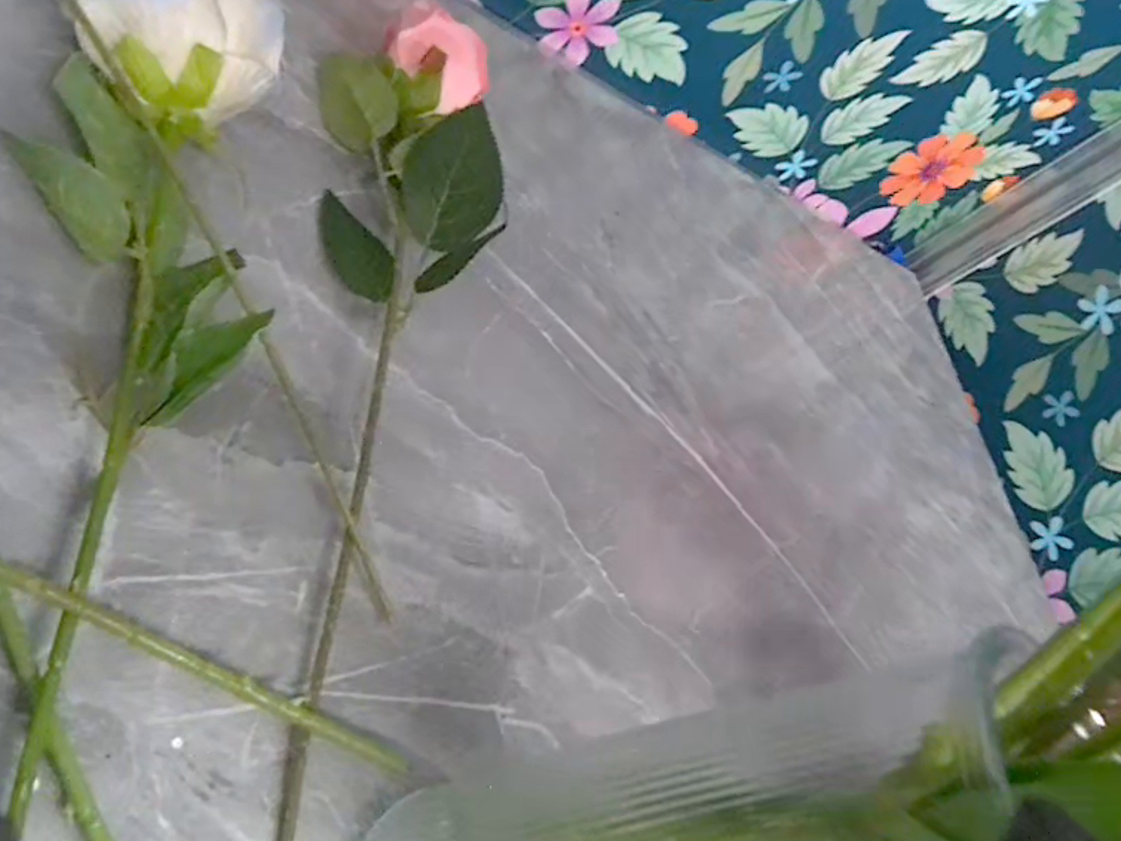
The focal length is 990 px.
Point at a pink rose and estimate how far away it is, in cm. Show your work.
Position in the image: (426, 42)
Endpoints: (405, 20), (483, 98)
Size in the image = sqrt((483 - 405)^2 + (98 - 20)^2) = 110 px
True size: about 5.0 cm
Distance = focal length * true size / size in the image = 990 * 5.0 / 110 = 45.0 cm
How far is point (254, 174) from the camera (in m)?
0.41
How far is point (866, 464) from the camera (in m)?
0.67
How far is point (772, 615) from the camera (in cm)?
51.2
